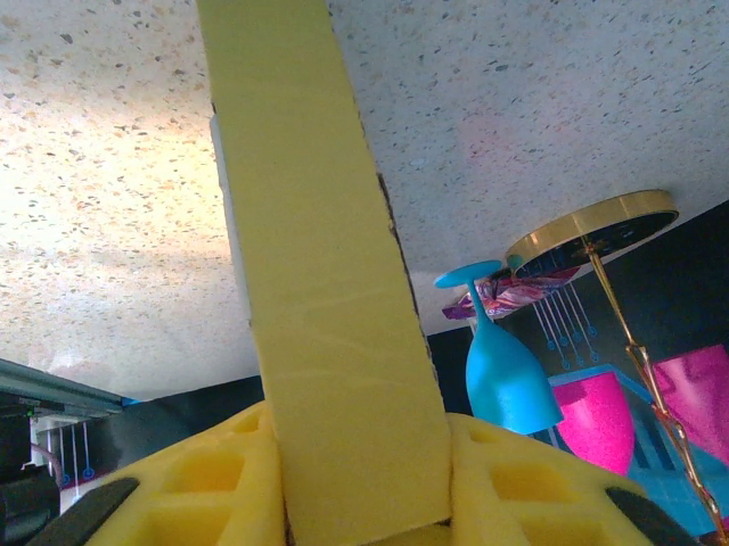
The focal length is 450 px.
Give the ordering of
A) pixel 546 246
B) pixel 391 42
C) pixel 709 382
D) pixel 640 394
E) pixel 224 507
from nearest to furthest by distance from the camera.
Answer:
pixel 224 507
pixel 391 42
pixel 546 246
pixel 709 382
pixel 640 394

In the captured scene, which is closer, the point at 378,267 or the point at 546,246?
the point at 378,267

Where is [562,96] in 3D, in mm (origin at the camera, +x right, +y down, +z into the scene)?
(91, -81, 203)

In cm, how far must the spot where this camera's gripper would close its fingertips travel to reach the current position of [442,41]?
13.1

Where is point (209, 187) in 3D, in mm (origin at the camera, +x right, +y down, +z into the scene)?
(-69, -38, 197)

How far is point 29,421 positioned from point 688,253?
31.14 inches

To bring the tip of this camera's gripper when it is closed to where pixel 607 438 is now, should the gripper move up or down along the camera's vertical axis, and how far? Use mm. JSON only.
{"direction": "down", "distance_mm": 143}

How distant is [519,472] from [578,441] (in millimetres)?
491

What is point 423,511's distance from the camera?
0.234 ft

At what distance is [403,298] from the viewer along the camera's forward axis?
8.0 centimetres

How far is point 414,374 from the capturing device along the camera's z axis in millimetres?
77

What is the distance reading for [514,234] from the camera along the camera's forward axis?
15.42 inches

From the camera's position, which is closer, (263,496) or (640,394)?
(263,496)

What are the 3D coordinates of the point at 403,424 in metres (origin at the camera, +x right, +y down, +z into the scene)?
(0.007, 0.026, 0.075)

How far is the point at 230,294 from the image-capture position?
34.2cm

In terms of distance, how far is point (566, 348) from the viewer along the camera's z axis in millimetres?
768

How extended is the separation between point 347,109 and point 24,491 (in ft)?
1.81

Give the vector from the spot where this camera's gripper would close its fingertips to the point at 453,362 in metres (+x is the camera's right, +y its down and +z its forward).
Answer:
(0.190, 0.159, 0.857)

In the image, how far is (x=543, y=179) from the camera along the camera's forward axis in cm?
28.9

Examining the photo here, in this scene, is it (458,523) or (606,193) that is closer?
(458,523)

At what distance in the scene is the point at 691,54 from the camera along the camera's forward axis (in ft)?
0.65

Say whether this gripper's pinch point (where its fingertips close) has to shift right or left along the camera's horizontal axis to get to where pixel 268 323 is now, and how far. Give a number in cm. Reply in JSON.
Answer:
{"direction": "left", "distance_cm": 1.8}

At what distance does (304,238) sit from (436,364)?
0.90m

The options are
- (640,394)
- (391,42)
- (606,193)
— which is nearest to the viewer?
(391,42)

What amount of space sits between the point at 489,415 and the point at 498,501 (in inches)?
15.40

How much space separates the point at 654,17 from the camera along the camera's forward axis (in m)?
0.17

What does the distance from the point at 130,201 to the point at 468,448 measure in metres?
0.18
